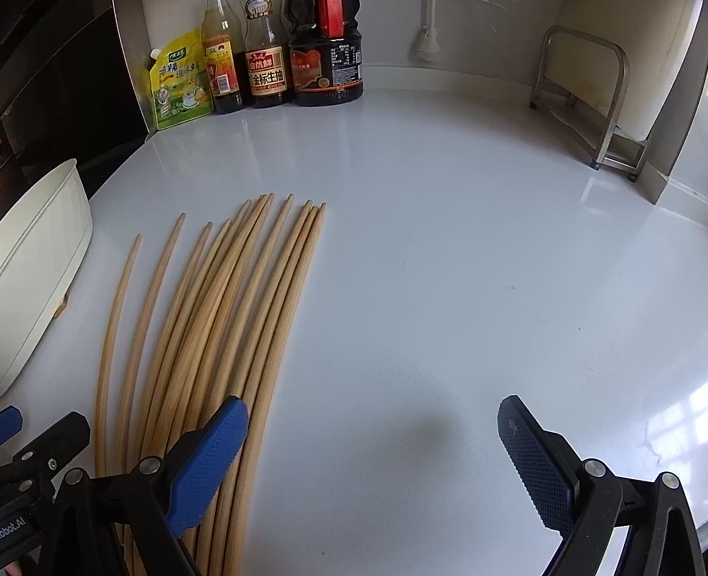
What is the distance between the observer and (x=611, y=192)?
0.789 feet

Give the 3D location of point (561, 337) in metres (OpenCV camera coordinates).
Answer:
(0.114, 0.025, 0.143)

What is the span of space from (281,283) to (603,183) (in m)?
0.35

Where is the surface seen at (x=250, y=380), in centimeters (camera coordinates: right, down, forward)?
(-4.9, 4.2, 13.5)

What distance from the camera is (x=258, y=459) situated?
116 mm

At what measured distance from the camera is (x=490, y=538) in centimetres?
8.6

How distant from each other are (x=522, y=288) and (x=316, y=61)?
0.37 metres

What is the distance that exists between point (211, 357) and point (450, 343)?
12.1 centimetres

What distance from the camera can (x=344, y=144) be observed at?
288 millimetres

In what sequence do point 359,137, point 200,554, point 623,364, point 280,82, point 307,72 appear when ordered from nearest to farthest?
1. point 200,554
2. point 623,364
3. point 359,137
4. point 307,72
5. point 280,82

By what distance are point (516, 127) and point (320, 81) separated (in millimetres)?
262

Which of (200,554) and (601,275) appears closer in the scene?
(200,554)

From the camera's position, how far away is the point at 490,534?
8.8 cm

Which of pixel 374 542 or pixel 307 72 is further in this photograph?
pixel 307 72

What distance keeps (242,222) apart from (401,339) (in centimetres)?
14.4

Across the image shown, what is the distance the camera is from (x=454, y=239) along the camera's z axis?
19.3cm

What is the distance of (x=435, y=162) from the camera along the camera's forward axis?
0.847 ft

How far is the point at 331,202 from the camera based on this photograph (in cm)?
22.4

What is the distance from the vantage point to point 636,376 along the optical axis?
121 mm

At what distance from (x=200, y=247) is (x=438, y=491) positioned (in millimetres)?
206

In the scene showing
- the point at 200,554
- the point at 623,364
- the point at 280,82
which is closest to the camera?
the point at 200,554

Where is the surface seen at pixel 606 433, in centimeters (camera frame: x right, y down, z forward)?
(12.7, 7.0, 10.5)

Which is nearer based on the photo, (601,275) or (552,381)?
(552,381)
